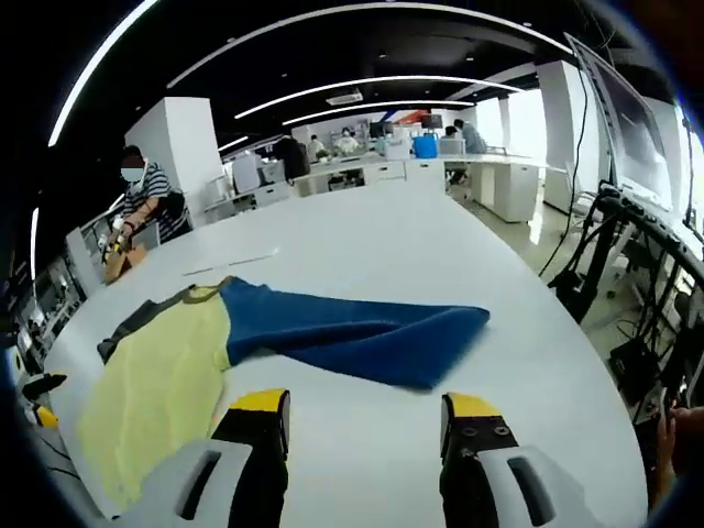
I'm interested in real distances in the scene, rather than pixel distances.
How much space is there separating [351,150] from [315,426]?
19.418 ft

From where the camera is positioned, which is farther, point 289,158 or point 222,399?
point 289,158

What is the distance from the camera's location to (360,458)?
12.8cm

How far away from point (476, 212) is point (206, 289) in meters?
3.017

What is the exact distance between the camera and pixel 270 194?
2.161 meters

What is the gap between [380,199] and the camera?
0.690m

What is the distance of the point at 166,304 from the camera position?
14.77 inches

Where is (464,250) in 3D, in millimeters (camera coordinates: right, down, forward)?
(171, -59, 357)

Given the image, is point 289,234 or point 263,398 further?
point 289,234

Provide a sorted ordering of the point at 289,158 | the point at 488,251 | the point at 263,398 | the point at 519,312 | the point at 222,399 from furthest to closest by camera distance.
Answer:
1. the point at 289,158
2. the point at 488,251
3. the point at 519,312
4. the point at 222,399
5. the point at 263,398

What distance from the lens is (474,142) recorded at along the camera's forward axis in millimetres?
2898

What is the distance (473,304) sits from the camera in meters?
0.254

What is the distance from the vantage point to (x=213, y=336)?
10.26 inches

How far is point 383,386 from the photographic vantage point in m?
0.179

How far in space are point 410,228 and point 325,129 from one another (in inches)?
237.94

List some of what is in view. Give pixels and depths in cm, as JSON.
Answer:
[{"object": "blue sleeve", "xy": [352, 336], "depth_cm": 23.2}]

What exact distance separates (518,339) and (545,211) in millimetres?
3578

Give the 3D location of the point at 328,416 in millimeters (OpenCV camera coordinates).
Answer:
(-25, 100, 159)
